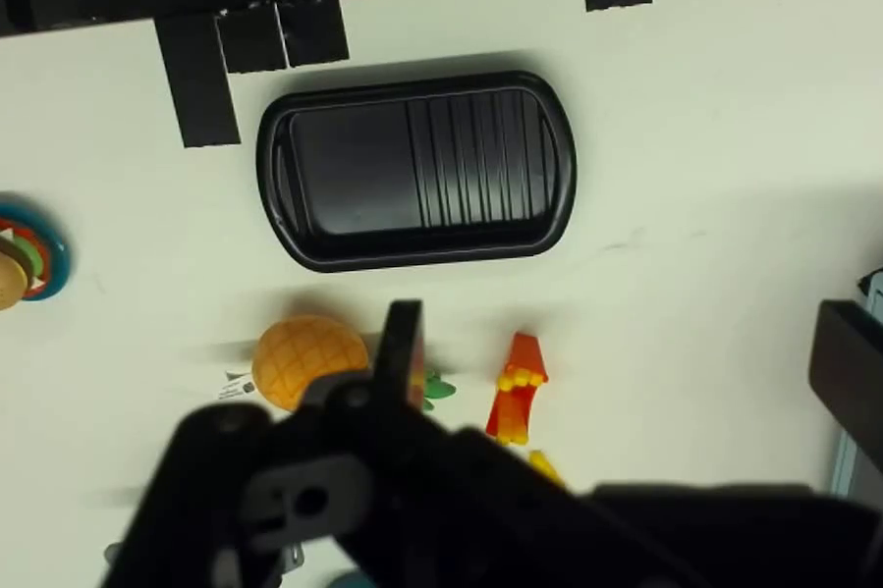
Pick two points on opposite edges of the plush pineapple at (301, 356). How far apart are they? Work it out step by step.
True size ~ 9.0 cm
Edges: (255, 383), (350, 328)
Size in pixels = sqrt((350 - 255)**2 + (383 - 328)**2) = 110 px
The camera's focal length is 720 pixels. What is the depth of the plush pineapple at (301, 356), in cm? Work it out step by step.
Distance from the camera = focal length * true size / size in pixels = 720 * 9.0 / 110 = 58.9 cm
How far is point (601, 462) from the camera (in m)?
0.707
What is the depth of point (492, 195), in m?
0.602
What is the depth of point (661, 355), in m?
0.656
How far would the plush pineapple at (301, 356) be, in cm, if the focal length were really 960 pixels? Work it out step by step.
Distance from the camera = focal length * true size / size in pixels = 960 * 9.0 / 110 = 78.5 cm
